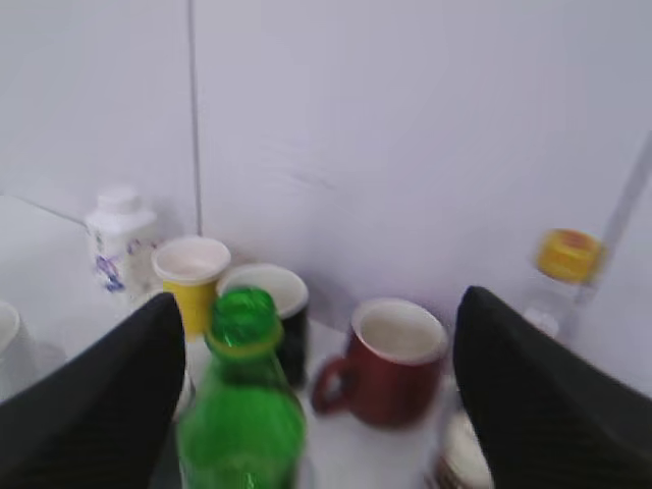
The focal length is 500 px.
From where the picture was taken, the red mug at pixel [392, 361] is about 38.7 centimetres away.
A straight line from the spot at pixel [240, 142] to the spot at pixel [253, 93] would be 5.4 centimetres long.
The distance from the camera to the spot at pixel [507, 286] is 43.8 centimetres.
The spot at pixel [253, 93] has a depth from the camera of 47.3 centimetres.
